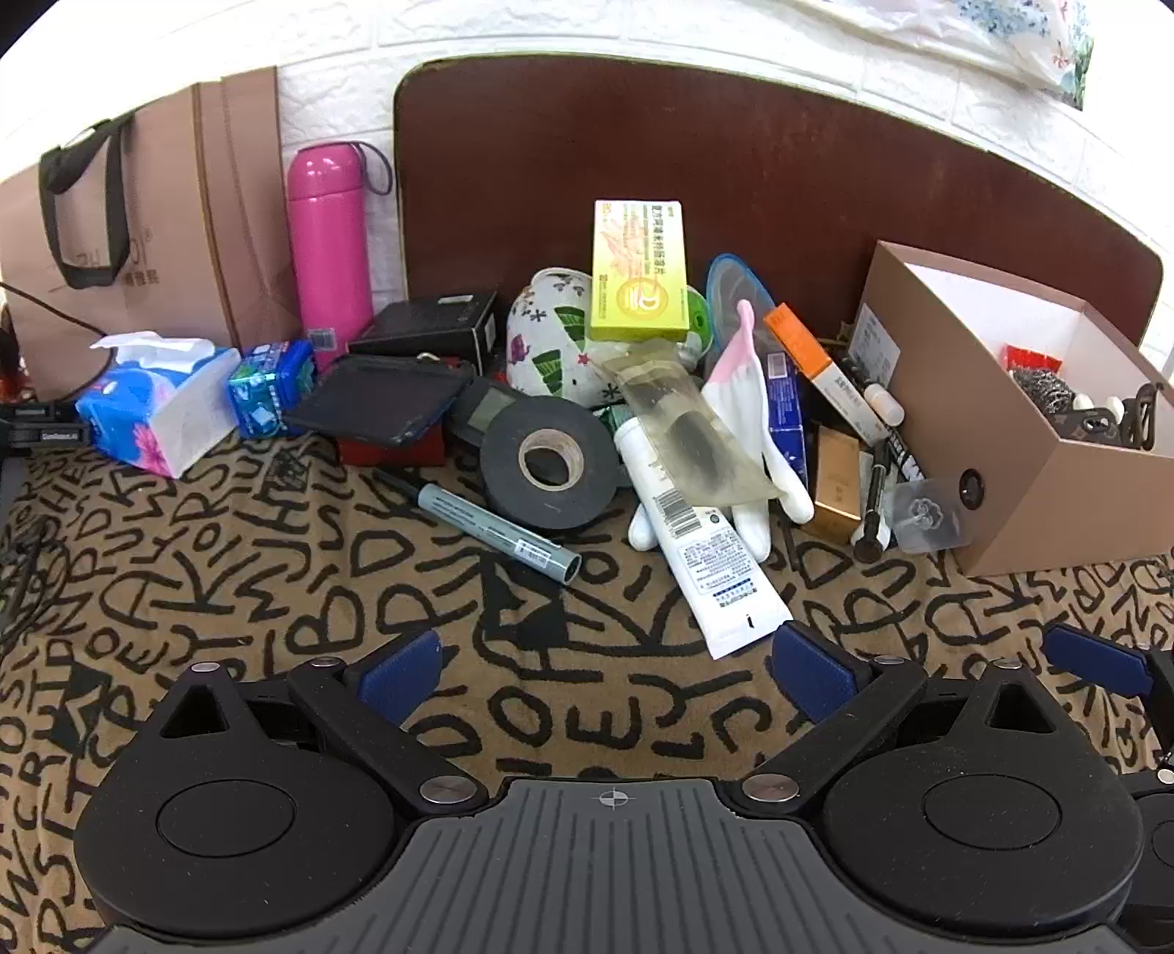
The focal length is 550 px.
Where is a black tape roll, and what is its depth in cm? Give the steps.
Location: (549, 461)
Opposite edges: (481, 437), (615, 491)
Size in the image = sqrt((615 - 481)**2 + (491 - 437)**2) = 144 px
Real size ~ 7.7 cm
Distance = focal length * real size / size in the image = 550 * 7.7 / 144 = 29.4 cm
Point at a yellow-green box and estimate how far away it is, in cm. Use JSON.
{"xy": [639, 272], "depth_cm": 36.1}
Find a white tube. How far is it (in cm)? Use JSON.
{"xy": [705, 544], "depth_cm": 26.9}
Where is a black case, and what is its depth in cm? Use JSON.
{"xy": [382, 401], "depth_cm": 29.0}
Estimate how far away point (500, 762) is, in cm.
20.5
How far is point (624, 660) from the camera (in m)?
0.24
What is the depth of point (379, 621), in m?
0.25
